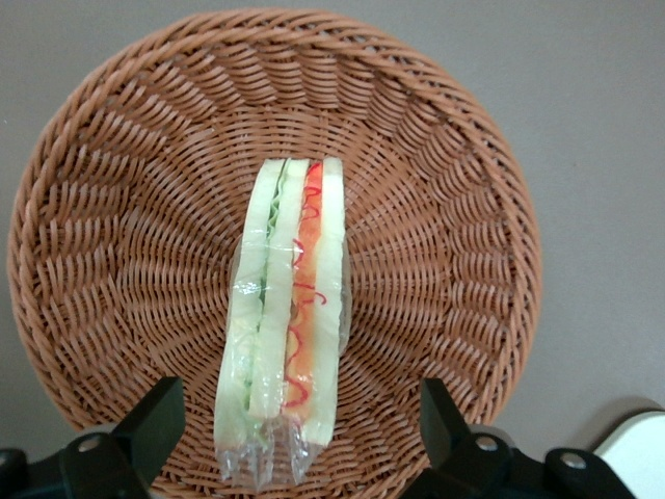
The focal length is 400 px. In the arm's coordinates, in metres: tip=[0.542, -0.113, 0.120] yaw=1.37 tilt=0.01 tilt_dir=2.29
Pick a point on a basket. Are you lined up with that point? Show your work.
Basket: pixel (436, 156)
Going straight down, the gripper lands at: (305, 384)
Offset right in the picture ~ 0.072 m
Offset up in the picture ~ 0.095 m
Picture right, in the arm's axes = (cos(yaw), sin(yaw)) = (cos(1.37), sin(1.37)) = (0.199, 0.980)
Picture up, in the arm's axes = (-sin(yaw), cos(yaw)) = (-0.980, 0.199)
Move = offset right * picture right + offset up * picture up = 0.072 * (0.199, 0.980) + 0.095 * (-0.980, 0.199) = (-0.079, 0.089) m
Goal = tip + move = (0.542, -0.113) + (-0.079, 0.089) = (0.463, -0.024) m
Length of the move = sqrt((-0.079)**2 + 0.089**2) = 0.119 m
Lined up (within 0.02 m)? 0.119 >= 0.02, so no
